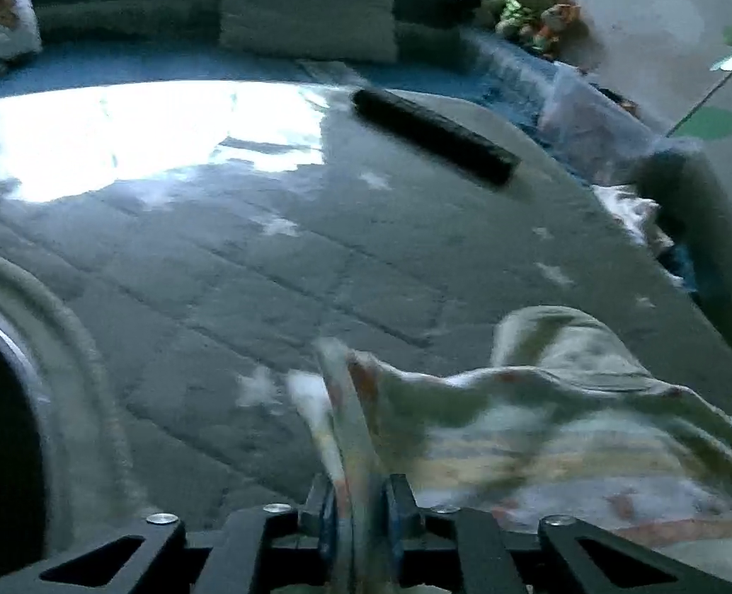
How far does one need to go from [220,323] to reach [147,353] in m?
0.04

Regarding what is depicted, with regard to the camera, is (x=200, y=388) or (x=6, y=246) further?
(x=6, y=246)

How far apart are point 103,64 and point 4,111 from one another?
3.520 feet

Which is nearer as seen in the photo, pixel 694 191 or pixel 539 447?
pixel 539 447

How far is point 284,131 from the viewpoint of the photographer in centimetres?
39.9

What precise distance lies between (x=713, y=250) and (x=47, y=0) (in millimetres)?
2107

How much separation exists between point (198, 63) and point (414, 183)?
1.22 m

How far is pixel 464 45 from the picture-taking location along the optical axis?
182.9 cm

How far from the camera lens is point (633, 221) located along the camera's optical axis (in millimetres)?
1157

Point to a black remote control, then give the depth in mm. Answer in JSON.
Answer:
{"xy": [435, 135], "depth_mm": 458}

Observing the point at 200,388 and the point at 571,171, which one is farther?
the point at 571,171

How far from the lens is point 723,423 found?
0.25 m

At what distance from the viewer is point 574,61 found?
164.7cm

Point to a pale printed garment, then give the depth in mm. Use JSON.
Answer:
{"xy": [569, 428], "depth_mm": 212}

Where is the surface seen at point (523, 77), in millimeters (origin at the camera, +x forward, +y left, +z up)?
(1613, -526, 754)

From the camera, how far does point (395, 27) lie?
1.75m

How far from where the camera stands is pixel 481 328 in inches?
11.43

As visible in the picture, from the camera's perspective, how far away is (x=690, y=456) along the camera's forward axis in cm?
23.4

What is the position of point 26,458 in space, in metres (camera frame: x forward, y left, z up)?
(0.165, 0.132, -0.059)
